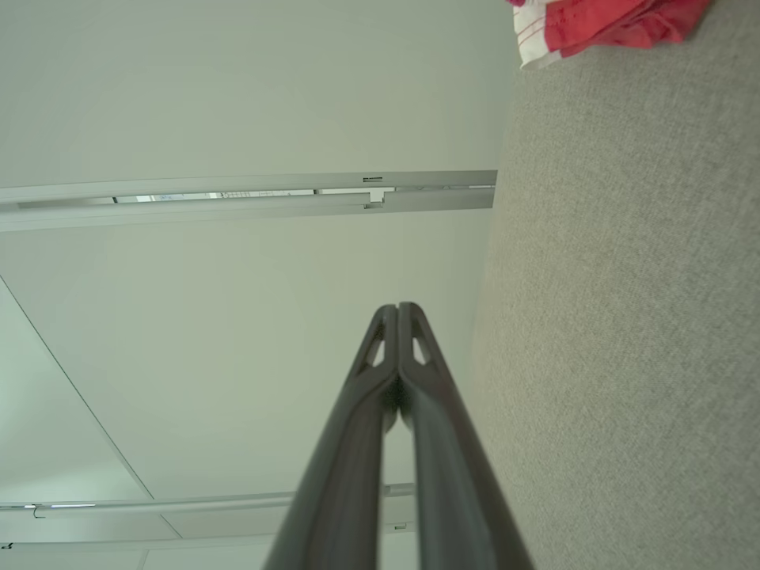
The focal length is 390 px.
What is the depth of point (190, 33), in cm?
56.5
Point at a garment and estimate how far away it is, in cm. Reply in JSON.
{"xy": [563, 26], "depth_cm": 17.1}
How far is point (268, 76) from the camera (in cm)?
60.4
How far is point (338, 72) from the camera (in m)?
0.607
